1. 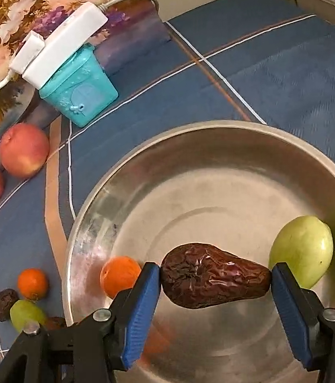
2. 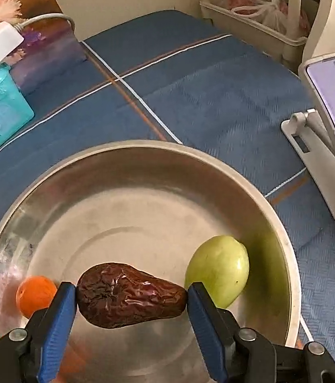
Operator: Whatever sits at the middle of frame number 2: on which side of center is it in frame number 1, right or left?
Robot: right
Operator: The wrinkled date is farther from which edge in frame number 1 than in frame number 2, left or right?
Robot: left
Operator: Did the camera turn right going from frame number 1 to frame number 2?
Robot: yes
